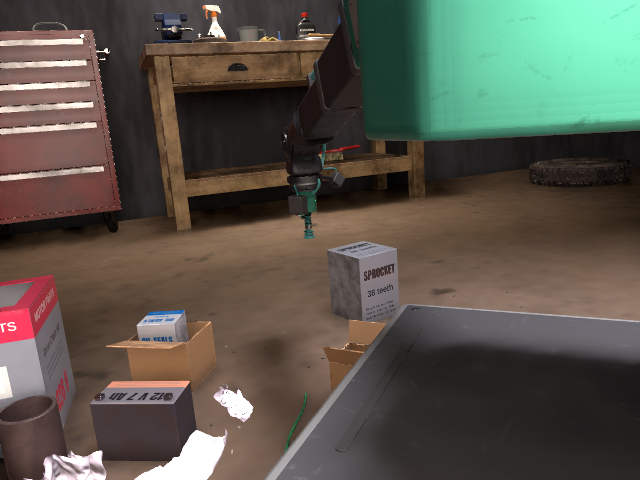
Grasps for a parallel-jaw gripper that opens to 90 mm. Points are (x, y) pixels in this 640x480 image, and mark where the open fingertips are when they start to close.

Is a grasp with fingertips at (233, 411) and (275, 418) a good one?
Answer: No

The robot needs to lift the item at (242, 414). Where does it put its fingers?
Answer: [[215, 417], [252, 402]]

